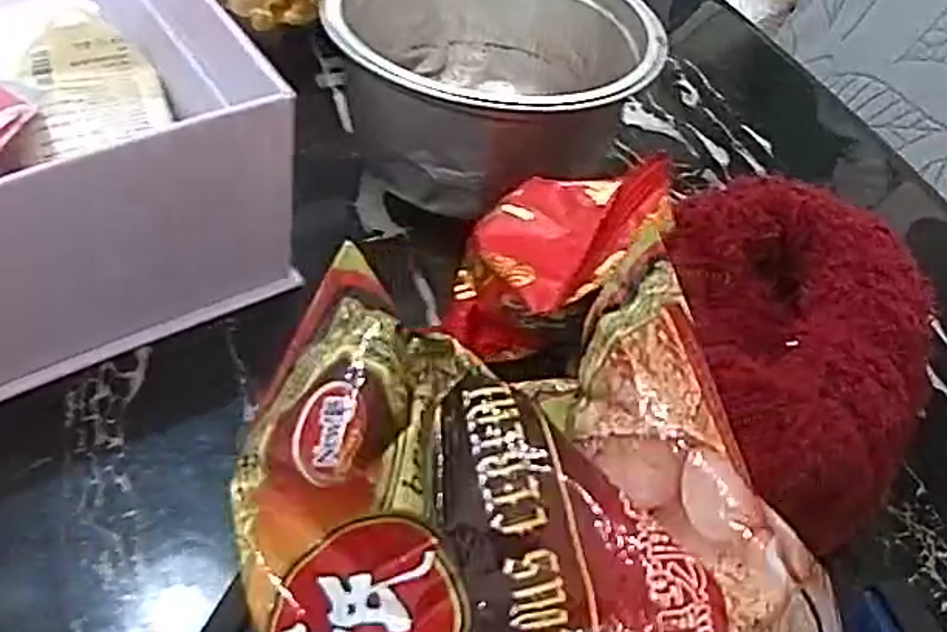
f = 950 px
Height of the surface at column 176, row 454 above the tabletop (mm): 0
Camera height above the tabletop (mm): 172
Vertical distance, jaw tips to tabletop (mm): 58
